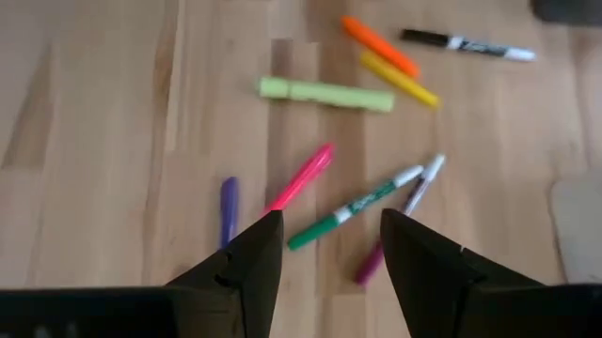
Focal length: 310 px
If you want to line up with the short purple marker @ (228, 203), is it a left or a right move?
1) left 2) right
1
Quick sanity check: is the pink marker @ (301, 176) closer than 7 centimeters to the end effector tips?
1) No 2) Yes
1
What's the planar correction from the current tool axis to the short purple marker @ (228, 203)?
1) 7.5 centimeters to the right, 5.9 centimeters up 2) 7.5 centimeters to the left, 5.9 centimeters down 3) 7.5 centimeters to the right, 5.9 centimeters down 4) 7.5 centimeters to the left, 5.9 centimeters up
2
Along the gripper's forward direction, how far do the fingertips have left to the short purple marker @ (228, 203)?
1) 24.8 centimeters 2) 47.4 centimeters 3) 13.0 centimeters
3
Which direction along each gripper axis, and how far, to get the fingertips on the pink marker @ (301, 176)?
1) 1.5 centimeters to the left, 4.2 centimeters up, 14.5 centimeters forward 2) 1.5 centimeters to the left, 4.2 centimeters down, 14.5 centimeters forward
2
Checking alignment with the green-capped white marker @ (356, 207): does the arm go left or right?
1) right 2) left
1
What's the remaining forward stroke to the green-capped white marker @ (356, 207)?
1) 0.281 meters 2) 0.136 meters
2
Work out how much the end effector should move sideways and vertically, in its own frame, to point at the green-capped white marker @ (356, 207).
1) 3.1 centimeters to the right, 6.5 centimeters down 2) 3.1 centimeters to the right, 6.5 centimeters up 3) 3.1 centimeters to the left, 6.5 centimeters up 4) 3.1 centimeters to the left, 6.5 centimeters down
1
